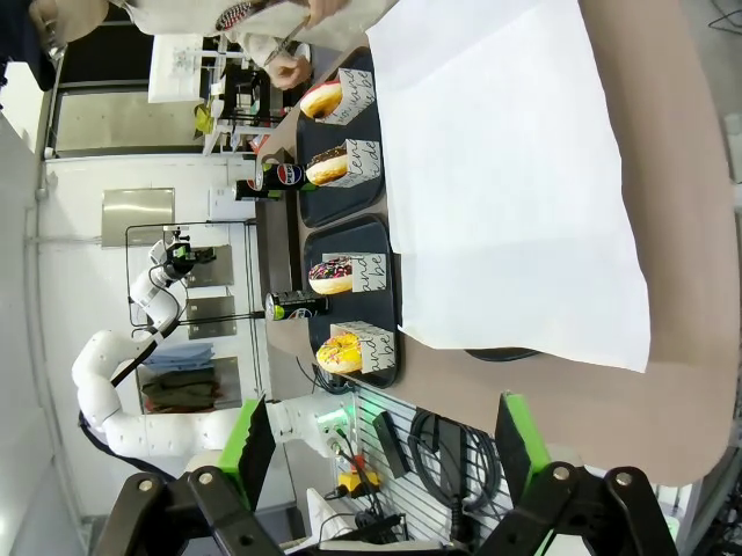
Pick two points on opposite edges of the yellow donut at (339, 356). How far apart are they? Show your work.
Actual span ≈ 5.3 cm
Edges: (336, 336), (342, 373)
Apparent span = √((342 - 336)² + (373 - 336)²) = 37 px
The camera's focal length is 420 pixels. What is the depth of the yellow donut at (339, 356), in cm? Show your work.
Distance from the camera = focal length · actual span / apparent span = 420 · 5.3 / 37 = 60.2 cm
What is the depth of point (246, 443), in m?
0.106
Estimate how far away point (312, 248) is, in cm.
80.4
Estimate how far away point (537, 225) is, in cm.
33.4
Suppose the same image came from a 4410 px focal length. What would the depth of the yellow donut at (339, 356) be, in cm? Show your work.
Distance from the camera = focal length · actual span / apparent span = 4410 · 5.3 / 37 = 631.7 cm
